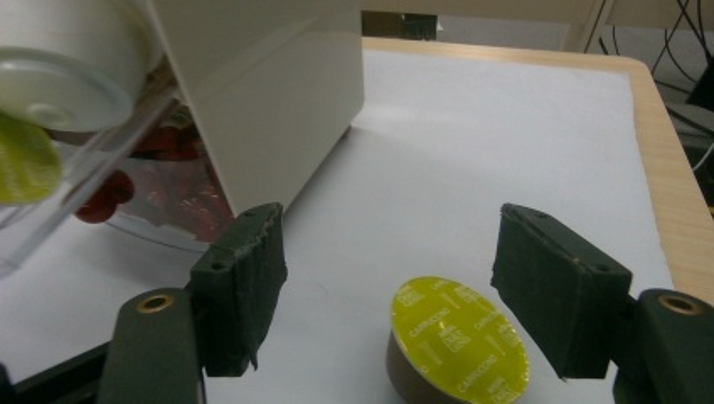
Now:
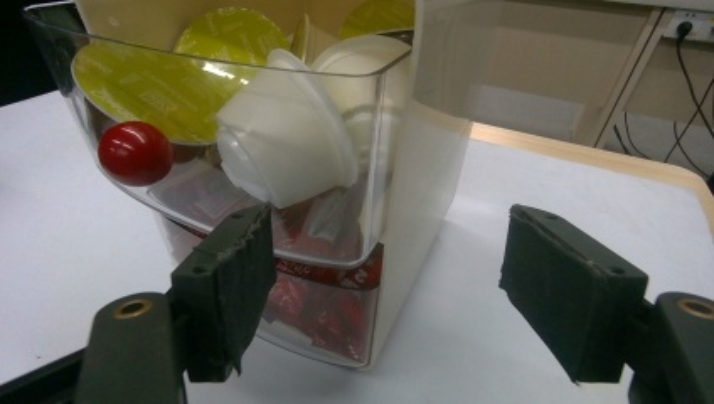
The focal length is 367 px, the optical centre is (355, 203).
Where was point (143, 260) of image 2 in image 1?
hidden
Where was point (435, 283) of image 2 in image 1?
[342, 185]
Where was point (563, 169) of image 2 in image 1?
[495, 70]
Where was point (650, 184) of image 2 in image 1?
[584, 73]
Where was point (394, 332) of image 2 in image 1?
[294, 230]
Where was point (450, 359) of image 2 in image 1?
[345, 247]
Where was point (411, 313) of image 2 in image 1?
[313, 213]
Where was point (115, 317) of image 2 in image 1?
on the gripper
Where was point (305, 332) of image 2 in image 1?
[183, 228]
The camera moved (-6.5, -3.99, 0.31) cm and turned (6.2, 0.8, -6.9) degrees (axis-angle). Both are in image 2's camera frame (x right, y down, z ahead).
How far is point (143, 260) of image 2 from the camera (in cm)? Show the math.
Same point in image 1: hidden, so can't triangulate
Depth by eye: about 24.7 cm
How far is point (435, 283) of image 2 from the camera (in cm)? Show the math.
Same point in image 1: (342, 185)
Lens distortion: small
Corrected for the turn = (342, 185) rotated by (-6.2, -0.8, 6.9) degrees = (337, 223)
Disparity in x = 337 - 435 = -98 px
Pixels from centre = 337 - 355 = -18 px
Depth = (focal length * move right - pixels from centre * move ahead) / disparity = (367 * (-6.5) - (-18) * 0.31) / (-98) = (-2385.5 - (-5.58)) / (-98) = -2379.92 / (-98) = 24.3 cm
